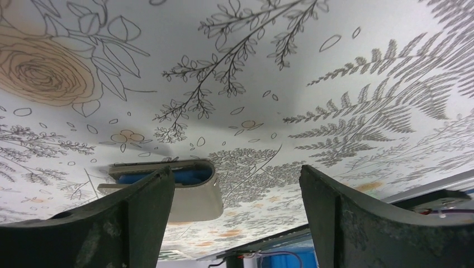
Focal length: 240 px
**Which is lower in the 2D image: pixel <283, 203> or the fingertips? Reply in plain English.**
In the 2D image, pixel <283, 203> appears lower than the fingertips.

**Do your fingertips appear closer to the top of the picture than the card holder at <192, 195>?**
Yes.

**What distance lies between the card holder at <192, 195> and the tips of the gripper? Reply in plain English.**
Straight-line range from the fingertips to the card holder at <192, 195>: 2 in.

